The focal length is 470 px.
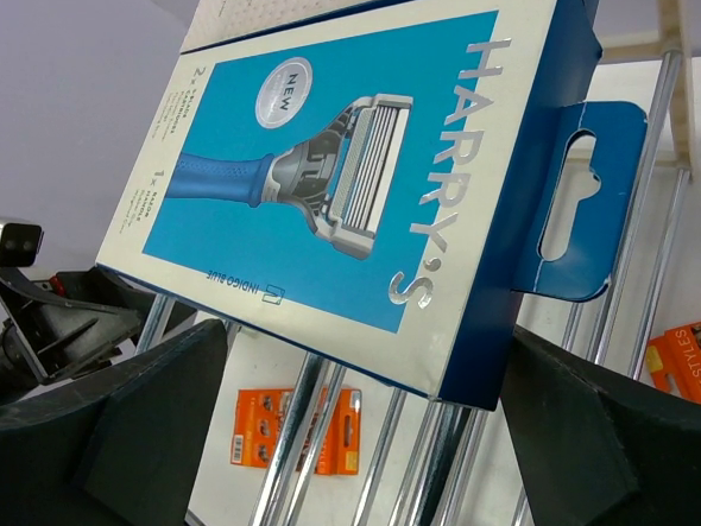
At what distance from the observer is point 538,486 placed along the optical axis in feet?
0.360

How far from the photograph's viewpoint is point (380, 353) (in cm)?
12.7

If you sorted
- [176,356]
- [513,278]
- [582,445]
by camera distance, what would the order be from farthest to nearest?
1. [513,278]
2. [176,356]
3. [582,445]

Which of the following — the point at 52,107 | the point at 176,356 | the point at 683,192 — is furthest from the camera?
the point at 52,107

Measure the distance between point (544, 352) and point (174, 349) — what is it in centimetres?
8.9

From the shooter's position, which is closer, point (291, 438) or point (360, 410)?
point (291, 438)

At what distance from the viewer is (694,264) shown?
1.322 feet

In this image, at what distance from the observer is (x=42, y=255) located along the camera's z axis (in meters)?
0.660

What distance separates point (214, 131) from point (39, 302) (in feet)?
0.879

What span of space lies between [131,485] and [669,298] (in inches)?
17.91

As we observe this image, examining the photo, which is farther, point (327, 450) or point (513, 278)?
point (327, 450)

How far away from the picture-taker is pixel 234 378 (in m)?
0.709

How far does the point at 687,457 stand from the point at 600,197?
0.091 metres

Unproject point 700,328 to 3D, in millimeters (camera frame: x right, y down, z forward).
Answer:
(282, 53, 367)

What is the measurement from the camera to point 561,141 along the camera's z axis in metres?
0.141

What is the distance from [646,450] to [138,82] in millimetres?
805

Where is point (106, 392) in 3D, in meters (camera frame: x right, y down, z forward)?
(-0.045, 0.024, 0.086)

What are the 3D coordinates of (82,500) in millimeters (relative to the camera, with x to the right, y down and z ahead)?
(-42, 38, 74)

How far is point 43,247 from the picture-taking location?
66.0 cm

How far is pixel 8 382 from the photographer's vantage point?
41.2cm

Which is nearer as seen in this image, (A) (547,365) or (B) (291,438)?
(A) (547,365)

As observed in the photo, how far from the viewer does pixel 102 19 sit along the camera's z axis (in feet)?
2.178

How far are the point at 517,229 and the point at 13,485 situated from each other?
0.122 metres
